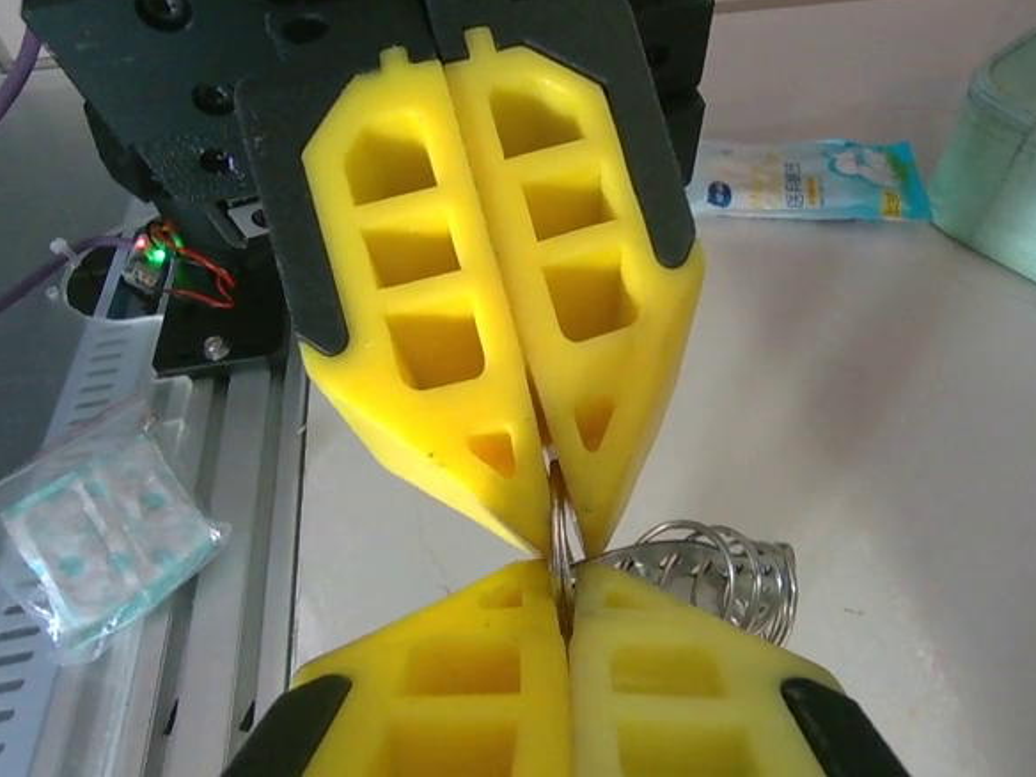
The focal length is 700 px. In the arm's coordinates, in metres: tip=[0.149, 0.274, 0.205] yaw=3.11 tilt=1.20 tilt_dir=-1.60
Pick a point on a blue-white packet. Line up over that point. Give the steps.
Blue-white packet: at (809, 180)
Spot straight below the gripper: (567, 600)
Gap right in the image ≈ 0.156 m
Gap up in the image ≈ 0.343 m
Image right, in the arm's axes = (cos(yaw), sin(yaw)) = (cos(3.11), sin(3.11)) = (-1.000, 0.032)
Image up, in the arm's axes = (-sin(yaw), cos(yaw)) = (-0.032, -1.000)
Move = gap right × image right + gap up × image up = 0.156 × (-1.000, 0.032) + 0.343 × (-0.032, -1.000) = (-0.167, -0.338) m
Target = tip + move = (0.149, 0.274) + (-0.167, -0.338) = (-0.018, -0.064) m
Length of the move = √((-0.167)² + (-0.338)²) = 0.377 m
Already lined up (within 0.02 m)? 0.377 ≥ 0.02, so no
